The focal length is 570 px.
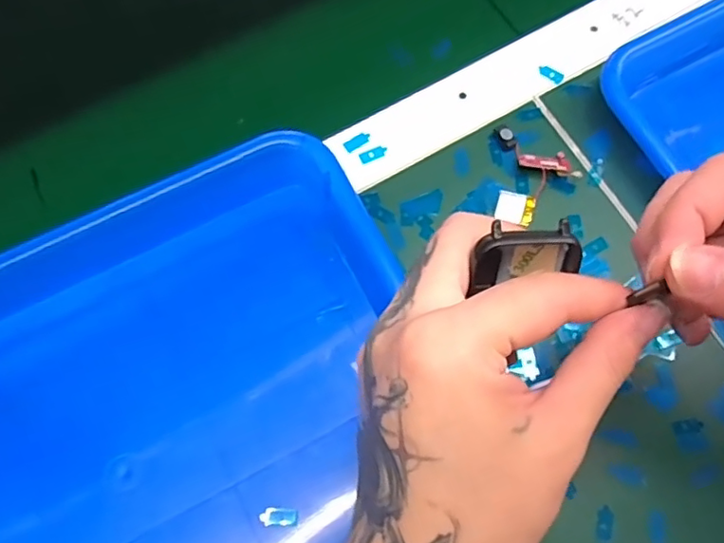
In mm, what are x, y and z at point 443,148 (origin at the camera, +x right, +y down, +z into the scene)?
(52, -72, 347)

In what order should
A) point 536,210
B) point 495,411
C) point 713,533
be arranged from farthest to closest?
1. point 536,210
2. point 713,533
3. point 495,411

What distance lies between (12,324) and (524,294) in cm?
29.1

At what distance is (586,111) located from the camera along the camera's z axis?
0.344m

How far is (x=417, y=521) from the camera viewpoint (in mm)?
156

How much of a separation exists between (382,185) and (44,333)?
0.201m

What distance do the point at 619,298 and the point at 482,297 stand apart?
5.3 cm

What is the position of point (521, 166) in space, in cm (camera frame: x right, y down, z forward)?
(9.6, -6.0, 33.3)

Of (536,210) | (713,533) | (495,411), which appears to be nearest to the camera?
(495,411)

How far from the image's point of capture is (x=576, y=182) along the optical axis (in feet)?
1.086

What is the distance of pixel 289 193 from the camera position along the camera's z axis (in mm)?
327

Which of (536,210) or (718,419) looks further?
(536,210)

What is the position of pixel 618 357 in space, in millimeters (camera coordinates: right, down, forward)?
(82, 27, 171)

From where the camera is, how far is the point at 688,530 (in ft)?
0.834

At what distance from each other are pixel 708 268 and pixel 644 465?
15.6 centimetres

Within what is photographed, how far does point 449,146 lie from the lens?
34.8 centimetres

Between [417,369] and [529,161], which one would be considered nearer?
[417,369]

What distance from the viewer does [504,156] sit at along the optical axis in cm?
33.9

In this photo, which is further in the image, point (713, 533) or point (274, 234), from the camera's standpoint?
point (274, 234)

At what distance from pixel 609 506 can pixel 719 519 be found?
0.055 metres

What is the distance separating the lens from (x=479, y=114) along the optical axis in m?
0.351

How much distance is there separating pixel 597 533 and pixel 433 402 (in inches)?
6.86

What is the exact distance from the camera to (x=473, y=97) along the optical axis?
0.355m
